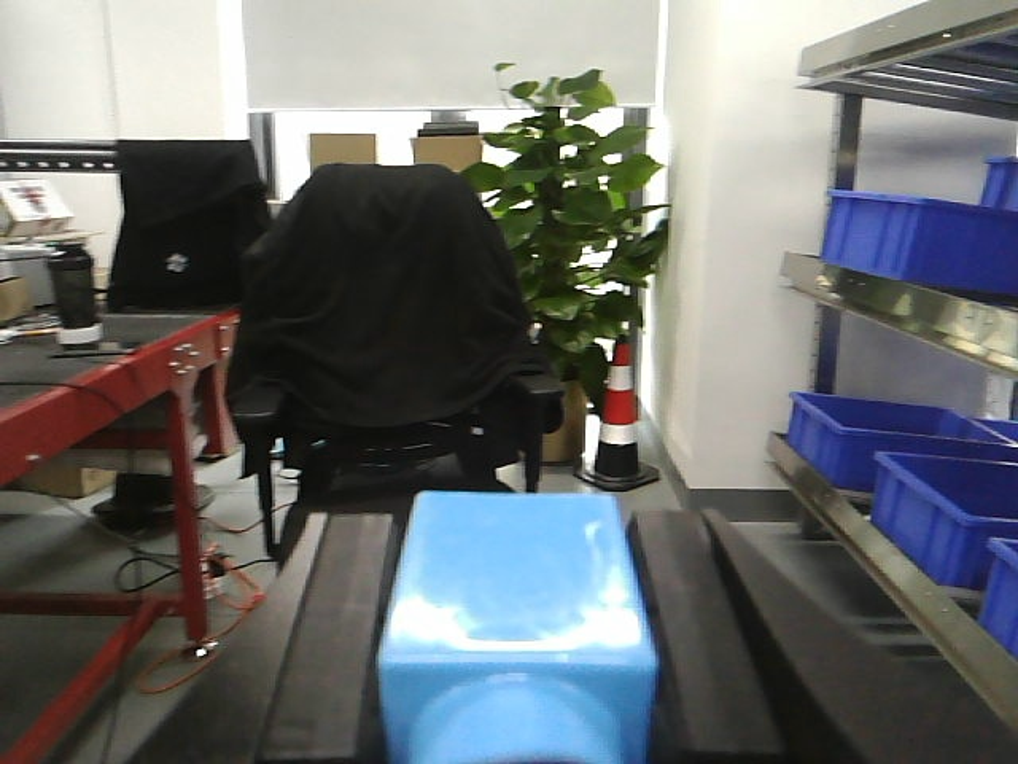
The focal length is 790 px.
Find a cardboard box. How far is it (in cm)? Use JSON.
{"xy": [457, 152], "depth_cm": 278.3}
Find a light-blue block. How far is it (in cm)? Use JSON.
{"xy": [517, 656], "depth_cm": 7.8}
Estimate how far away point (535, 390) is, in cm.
160.8
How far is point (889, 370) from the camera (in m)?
2.293
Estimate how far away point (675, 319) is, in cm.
261.8
